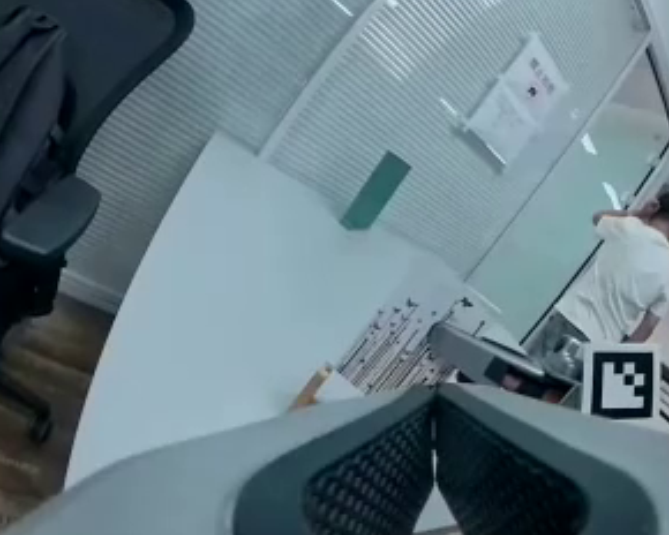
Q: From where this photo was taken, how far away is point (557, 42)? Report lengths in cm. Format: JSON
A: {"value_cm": 103.0}
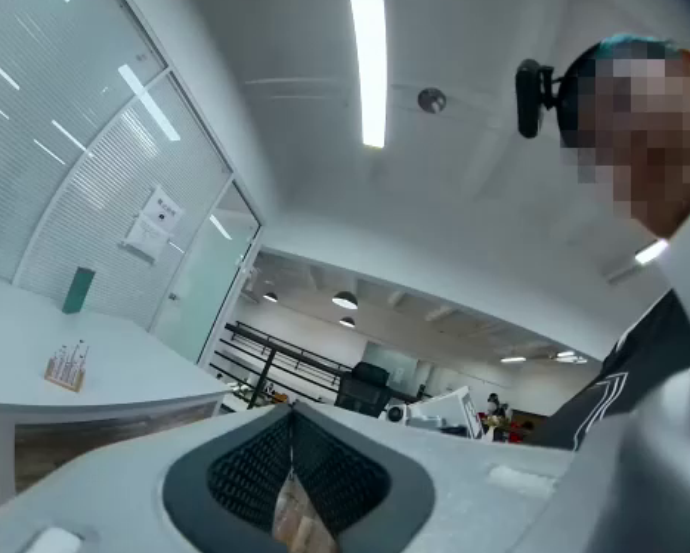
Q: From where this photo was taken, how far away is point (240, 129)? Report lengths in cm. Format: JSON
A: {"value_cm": 180.1}
